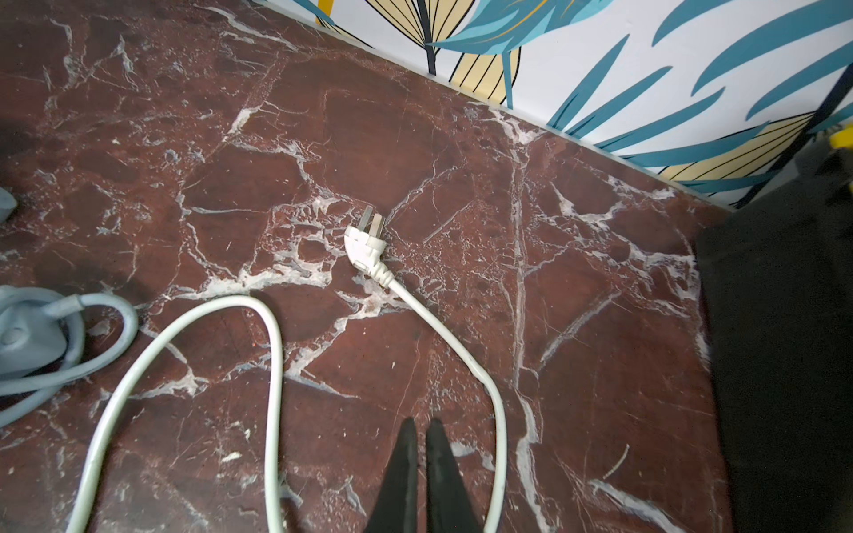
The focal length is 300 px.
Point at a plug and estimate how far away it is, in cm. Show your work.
Location: (362, 243)
Opposite edges: (346, 252), (385, 245)
Span in the image = √((385 - 346)² + (252 - 245)²) = 40 px
Real span ≈ 3.1 cm
Depth = focal length · real span / span in the image = 300 · 3.1 / 40 = 23.2 cm
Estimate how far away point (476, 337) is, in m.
0.25
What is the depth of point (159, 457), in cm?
18.8
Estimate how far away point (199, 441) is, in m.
0.19
